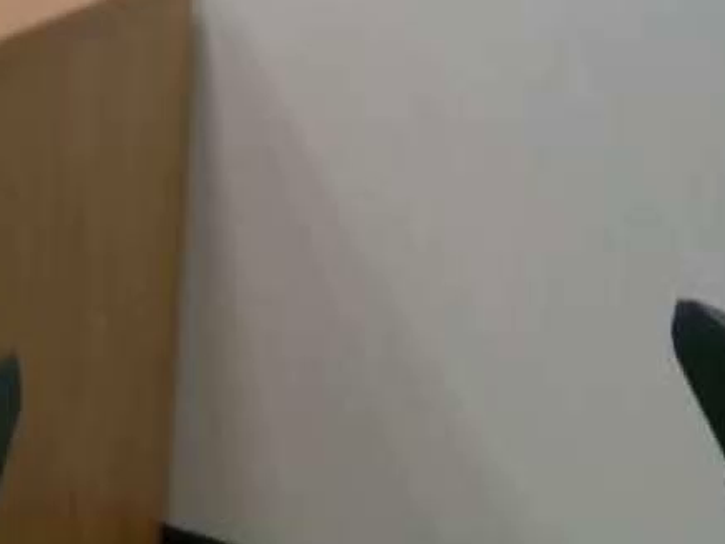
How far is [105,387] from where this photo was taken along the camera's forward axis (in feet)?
1.707

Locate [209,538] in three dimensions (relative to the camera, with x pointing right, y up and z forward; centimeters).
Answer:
(-14.2, -18.6, 74.3)

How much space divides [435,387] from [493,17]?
22.9 centimetres

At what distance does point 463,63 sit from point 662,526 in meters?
0.335

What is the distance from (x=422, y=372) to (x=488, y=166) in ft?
0.460

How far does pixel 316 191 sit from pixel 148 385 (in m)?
0.175

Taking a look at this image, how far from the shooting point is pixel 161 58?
54.5cm

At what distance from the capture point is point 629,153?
61.6 cm

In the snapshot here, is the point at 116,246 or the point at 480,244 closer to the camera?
the point at 116,246

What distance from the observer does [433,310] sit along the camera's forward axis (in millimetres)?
663

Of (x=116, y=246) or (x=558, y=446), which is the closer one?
(x=116, y=246)

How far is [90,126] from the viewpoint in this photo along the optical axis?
43.5cm

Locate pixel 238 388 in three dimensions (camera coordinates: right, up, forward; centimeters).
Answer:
(-10.9, -7.6, 69.9)

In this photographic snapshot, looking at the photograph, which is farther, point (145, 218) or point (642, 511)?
point (642, 511)

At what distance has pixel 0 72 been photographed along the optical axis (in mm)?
329

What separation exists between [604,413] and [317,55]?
315mm

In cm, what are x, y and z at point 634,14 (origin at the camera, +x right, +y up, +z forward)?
(19.1, 13.7, 59.0)

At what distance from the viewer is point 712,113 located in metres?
0.603

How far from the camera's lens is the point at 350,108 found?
626 mm

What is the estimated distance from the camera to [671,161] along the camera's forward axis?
61.4cm

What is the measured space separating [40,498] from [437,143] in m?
0.346
